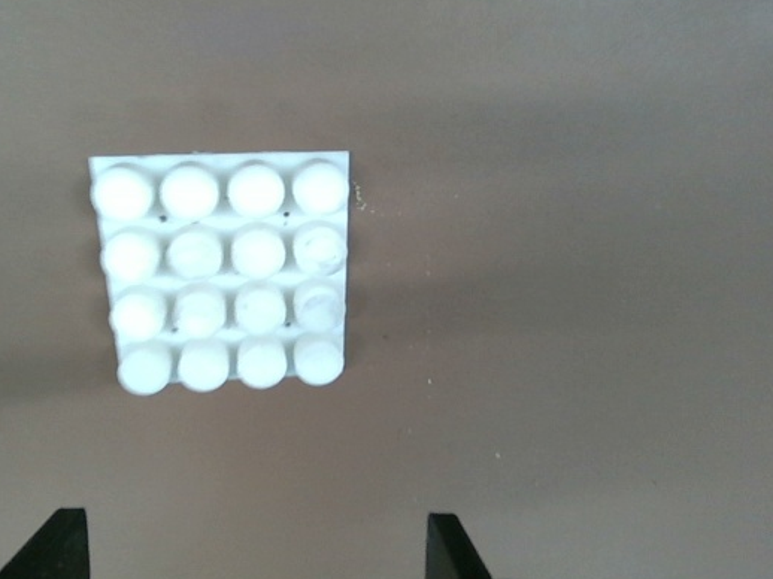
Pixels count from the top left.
[request] Going 36 centimeters along the direction the fingers point: short of the block seen at (226, 248) still? True or false?
[reply] false
[request] Looking at the image, how far left or right of the fingertips is the block seen at (226, 248) (cm)? Tell me briefly.
[reply] About 2.8 centimeters left, I think.
